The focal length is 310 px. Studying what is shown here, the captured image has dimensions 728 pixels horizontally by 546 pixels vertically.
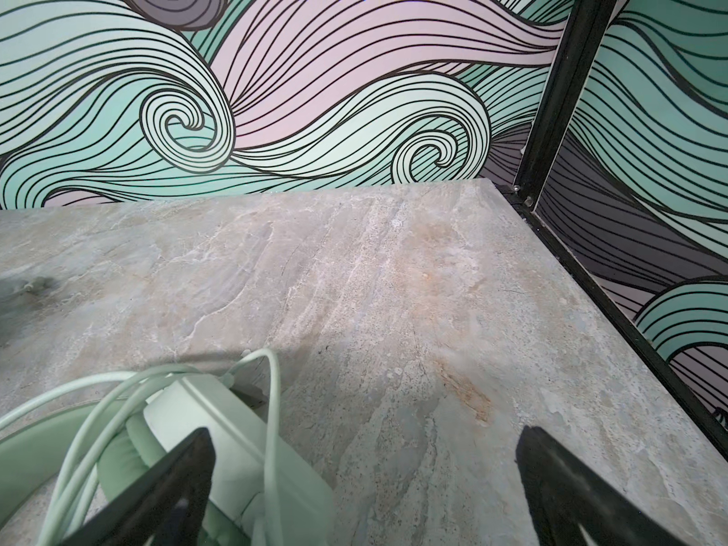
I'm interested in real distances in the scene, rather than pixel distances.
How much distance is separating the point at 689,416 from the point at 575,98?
1.132 feet

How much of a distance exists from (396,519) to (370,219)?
289mm

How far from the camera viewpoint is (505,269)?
321 millimetres

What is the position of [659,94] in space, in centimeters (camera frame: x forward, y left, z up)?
(28.9, -28.1, 16.0)

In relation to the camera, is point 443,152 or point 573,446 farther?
point 443,152

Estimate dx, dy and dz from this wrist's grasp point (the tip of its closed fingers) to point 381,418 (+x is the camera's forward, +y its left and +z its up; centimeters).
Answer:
(11.9, -1.3, -4.5)

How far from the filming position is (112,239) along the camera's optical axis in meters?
0.36

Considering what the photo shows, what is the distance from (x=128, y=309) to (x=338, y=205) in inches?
9.94

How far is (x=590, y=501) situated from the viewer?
0.06 meters

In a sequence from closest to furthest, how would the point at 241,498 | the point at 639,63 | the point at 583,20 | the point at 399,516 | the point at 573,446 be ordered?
the point at 241,498, the point at 399,516, the point at 573,446, the point at 639,63, the point at 583,20

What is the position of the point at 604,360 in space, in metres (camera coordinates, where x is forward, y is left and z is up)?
(0.245, -0.192, -0.065)

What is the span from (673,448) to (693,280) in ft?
0.52

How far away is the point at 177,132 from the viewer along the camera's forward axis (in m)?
0.40

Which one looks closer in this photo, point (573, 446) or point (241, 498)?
point (241, 498)

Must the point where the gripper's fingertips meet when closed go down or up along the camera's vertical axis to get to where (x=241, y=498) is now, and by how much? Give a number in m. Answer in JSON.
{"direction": "down", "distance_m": 0.027}

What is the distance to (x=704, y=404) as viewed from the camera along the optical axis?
0.27 meters

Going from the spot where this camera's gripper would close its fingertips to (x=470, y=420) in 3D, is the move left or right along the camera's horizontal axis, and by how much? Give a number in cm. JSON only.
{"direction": "right", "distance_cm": 7.4}

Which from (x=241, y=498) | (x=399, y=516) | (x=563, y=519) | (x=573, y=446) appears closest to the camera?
(x=563, y=519)

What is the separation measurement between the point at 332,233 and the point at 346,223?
2.5cm

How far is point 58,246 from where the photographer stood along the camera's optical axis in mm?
352

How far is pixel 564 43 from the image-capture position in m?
0.36

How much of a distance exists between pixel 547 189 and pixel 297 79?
1.230 ft

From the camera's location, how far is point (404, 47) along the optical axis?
1.194 ft

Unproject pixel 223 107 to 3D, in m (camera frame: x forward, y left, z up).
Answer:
(0.388, 0.178, 0.197)

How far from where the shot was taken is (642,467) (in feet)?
0.63

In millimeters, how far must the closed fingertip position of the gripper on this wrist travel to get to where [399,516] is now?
116
